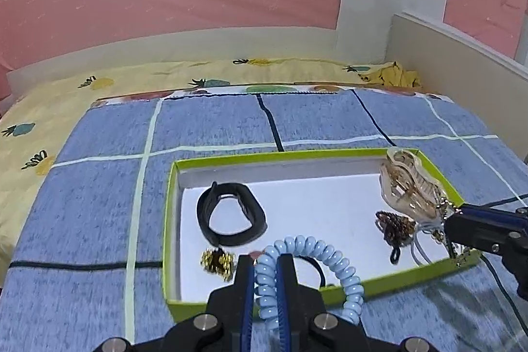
Operator: Is the dark watch strap more than 0.03 m in width?
[A] No [B] Yes
Robot: B
Operator: Say which is more distant from the camera: the blue checked blanket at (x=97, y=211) or the yellow pineapple sheet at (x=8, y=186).
[A] the yellow pineapple sheet [B] the blue checked blanket
Robot: A
Operator: How far does the dark watch strap lie from the point of view of this shot?
[A] 0.17 m [B] 0.26 m [C] 0.11 m [D] 0.07 m
Robot: B
